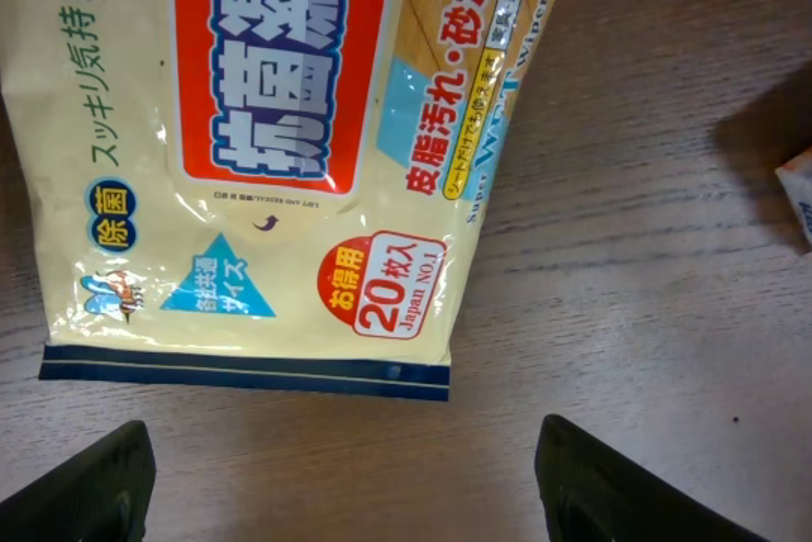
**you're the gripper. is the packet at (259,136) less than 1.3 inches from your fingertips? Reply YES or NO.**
NO

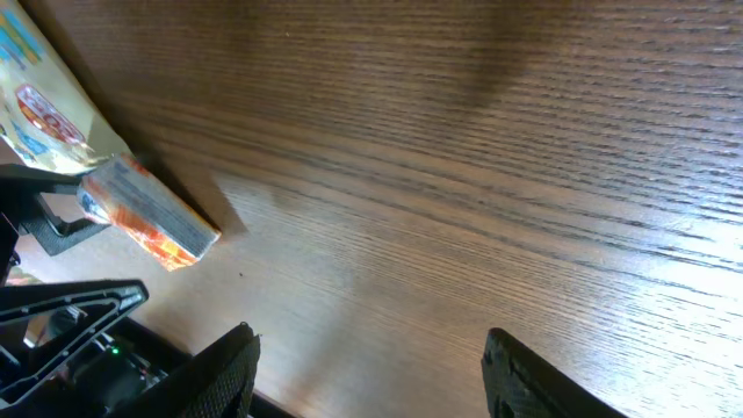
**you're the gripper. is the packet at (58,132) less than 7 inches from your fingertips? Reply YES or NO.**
NO

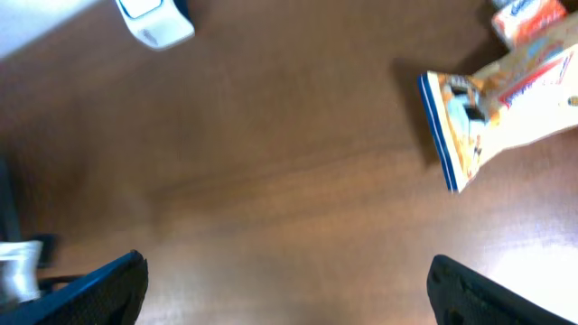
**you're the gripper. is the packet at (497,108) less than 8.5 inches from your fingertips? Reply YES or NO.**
NO

